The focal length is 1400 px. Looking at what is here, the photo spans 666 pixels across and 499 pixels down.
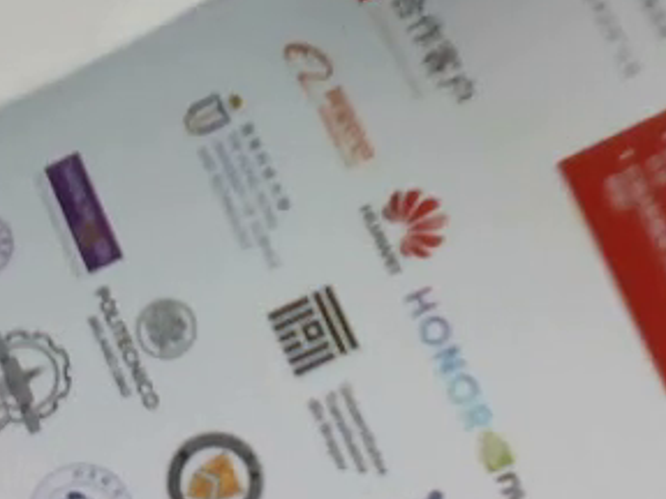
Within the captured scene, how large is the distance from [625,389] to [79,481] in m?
0.107

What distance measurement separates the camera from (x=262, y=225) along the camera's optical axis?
10.98 inches

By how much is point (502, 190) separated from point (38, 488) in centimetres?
10.9

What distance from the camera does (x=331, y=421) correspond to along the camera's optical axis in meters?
0.271

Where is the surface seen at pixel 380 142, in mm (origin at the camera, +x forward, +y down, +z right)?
(282, -21, 9)

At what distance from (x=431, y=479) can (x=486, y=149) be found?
66mm

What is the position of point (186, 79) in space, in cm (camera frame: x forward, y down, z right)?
(28.6, -3.5, -3.0)

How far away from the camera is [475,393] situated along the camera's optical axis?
0.272 metres

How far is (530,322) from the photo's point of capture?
0.898ft

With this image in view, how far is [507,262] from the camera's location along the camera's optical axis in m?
0.276

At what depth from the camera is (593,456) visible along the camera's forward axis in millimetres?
270

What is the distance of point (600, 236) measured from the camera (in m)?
0.276

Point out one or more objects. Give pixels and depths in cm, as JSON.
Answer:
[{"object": "logos", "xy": [313, 329], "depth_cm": 27.4}]

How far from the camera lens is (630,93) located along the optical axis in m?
0.282
